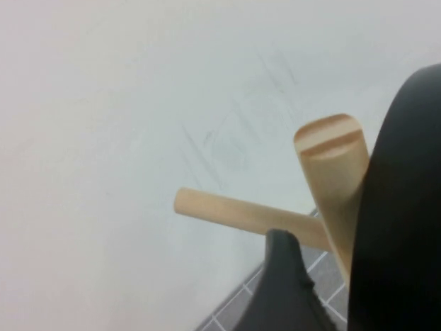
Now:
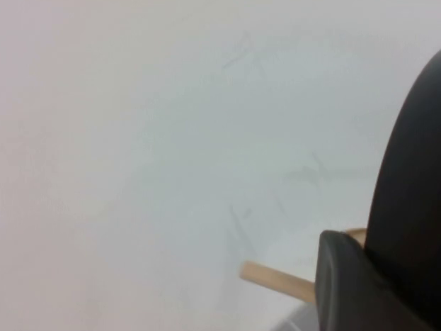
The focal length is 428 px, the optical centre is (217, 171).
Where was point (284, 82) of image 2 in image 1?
out of view
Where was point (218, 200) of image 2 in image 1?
[170, 122]
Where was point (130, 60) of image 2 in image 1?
out of view
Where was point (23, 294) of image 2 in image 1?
out of view
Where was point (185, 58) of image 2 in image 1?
out of view
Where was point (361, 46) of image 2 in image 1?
out of view
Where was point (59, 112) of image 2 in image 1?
out of view
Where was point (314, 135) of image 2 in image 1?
[282, 31]
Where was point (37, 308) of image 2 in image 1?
out of view
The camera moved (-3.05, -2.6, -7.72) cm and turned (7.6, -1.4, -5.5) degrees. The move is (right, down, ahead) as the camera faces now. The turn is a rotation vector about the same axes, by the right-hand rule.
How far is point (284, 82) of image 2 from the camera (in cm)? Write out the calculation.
Same point in image 1: out of view, so can't triangulate
Estimated depth ≈ 47.0 cm
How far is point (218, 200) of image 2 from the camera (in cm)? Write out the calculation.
Same point in image 1: (170, 122)
Lens distortion: small
With the camera's turn undone = (170, 122) rotated by (-7.6, 1.4, 5.5) degrees = (183, 175)
Shift in x = 183 − 218 = -35 px
Pixels from centre = 183 − 217 = -34 px
Depth = (focal length × move right − pixels from centre × move ahead) / shift = (428 × (-3.05) − (-34) × (-7.72)) / (-35) = (-1305.4 − 262.48) / (-35) = -1567.88 / (-35) = 44.8 cm
